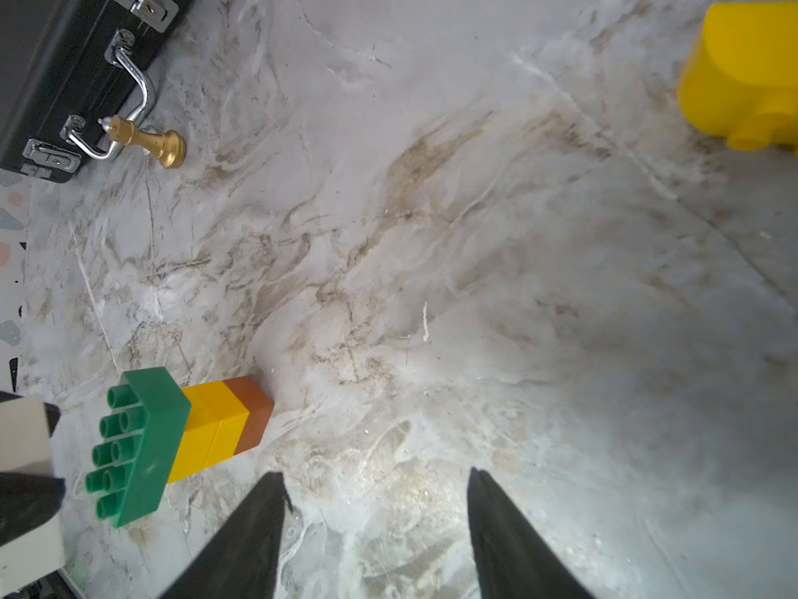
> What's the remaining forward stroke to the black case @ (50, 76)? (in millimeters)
271 mm
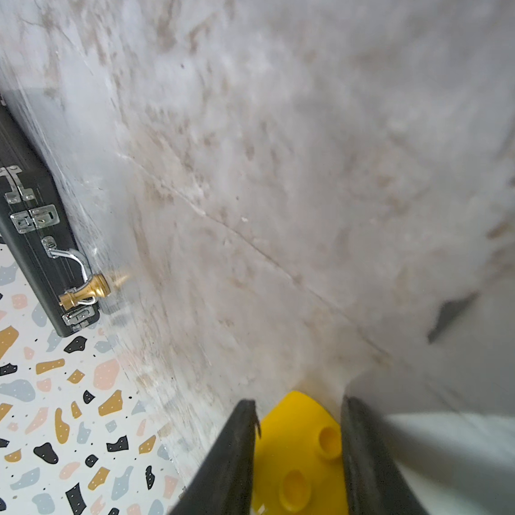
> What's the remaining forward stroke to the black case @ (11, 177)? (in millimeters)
257 mm
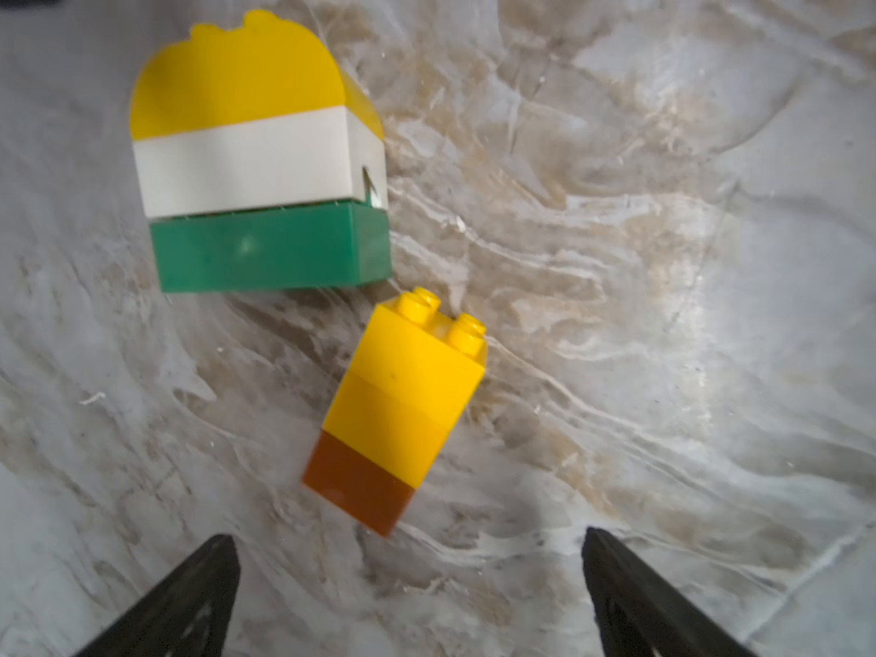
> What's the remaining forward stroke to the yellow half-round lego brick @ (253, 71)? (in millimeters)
53 mm
